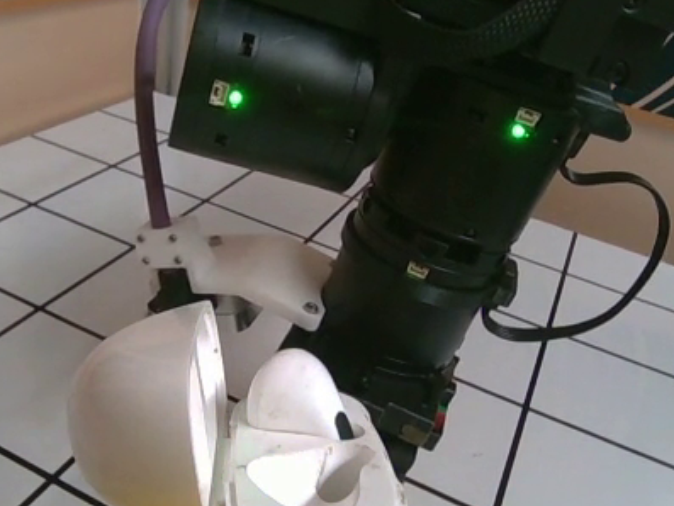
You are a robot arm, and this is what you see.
Tell me how much more distant point [38, 408] is than point [85, 372]. Measure in centimetres. Digits only.
27.3
Farther one, point [472, 376] or point [455, 466]?
point [472, 376]
Pick the nearer of point [330, 500] and point [668, 454].
point [330, 500]
What's the distance from my viewpoint to point [165, 403], in centimetres? Digits only.
6.5
Roughly how far is point [38, 408] from point [472, 376] in the actual scene, in centimetres? Digits only.
26.9
Measure the straight-line distance from point [330, 500] to point [165, 403]. Measure in centimetres. Digits only.
2.6
